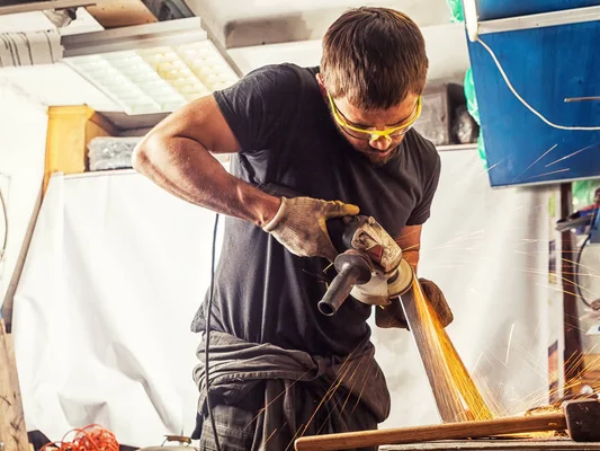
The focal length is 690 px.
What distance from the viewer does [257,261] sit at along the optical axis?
1736 millimetres

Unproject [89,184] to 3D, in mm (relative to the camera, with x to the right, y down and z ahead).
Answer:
(-1344, -262, 4396)

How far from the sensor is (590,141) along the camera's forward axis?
278 centimetres

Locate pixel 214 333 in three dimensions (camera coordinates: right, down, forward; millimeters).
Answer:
(-217, 273, 1754)

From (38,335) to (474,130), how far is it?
2.88 metres

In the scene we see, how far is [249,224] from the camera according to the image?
5.76 ft

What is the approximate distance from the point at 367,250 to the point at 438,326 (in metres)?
0.43

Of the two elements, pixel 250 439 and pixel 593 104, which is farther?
pixel 593 104

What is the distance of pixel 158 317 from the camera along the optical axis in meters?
4.10

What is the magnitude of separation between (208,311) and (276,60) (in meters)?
2.46

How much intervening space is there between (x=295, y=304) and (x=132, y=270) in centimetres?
270

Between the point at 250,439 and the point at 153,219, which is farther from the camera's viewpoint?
the point at 153,219

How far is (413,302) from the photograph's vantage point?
168 cm

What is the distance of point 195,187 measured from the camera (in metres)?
1.59

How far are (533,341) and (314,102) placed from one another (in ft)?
7.75

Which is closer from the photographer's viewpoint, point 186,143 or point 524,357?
point 186,143

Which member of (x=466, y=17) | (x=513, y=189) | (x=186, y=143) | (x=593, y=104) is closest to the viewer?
(x=186, y=143)

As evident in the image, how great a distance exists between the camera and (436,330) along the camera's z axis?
169 centimetres

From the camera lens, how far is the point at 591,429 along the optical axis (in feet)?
3.04

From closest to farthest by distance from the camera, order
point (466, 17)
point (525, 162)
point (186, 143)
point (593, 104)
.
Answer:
point (186, 143) → point (466, 17) → point (593, 104) → point (525, 162)

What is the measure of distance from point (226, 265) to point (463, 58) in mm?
2553

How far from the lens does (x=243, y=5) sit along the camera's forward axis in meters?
3.55

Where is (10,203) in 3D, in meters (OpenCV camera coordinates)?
(-1.79, -0.14, 4.25)
